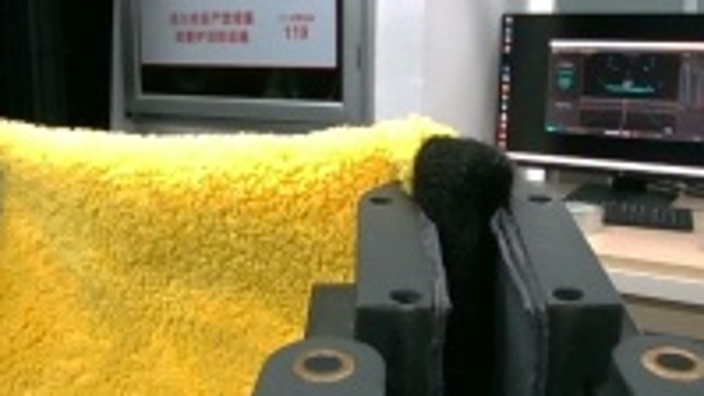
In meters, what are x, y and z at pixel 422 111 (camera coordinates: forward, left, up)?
(1.484, -0.139, 0.168)

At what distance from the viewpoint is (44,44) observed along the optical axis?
4.936 feet

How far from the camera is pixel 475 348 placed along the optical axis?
3.49 inches

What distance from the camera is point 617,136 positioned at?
1726 millimetres

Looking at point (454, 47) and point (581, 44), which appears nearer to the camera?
point (454, 47)

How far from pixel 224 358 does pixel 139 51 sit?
5.716 feet

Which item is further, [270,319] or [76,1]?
[76,1]

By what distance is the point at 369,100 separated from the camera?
1.519 m

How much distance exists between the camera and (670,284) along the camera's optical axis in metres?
1.280

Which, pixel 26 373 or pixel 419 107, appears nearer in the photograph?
pixel 26 373

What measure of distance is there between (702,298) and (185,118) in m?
1.129

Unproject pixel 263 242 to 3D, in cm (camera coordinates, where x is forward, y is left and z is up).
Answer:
(12.9, 1.4, -0.7)

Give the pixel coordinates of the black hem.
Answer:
[461, 189]

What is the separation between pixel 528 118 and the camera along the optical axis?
6.002ft

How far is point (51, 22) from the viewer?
150.2 cm

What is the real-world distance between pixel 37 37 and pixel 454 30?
816 millimetres

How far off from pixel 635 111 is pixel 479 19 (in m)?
0.406

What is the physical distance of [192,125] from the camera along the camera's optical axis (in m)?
1.740
